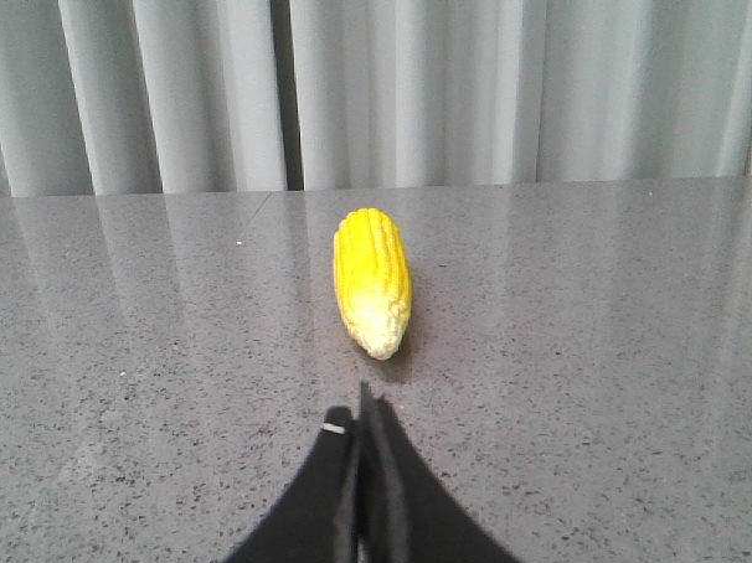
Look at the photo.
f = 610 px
- How far in front of the tool tip does the corn sit along the gripper's axis, ignoring sideways offset, in millimeters?
- Approx. 249 millimetres.
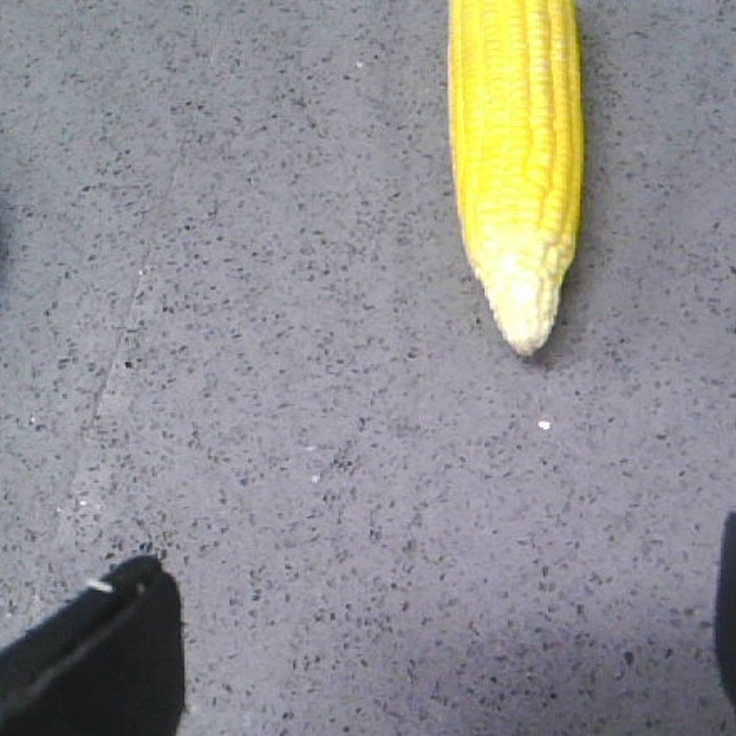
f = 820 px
- How far in front of the tool tip does the corn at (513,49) sit along the gripper's axis, ignoring sideways offset, in millimeters?
- Approx. 219 millimetres.
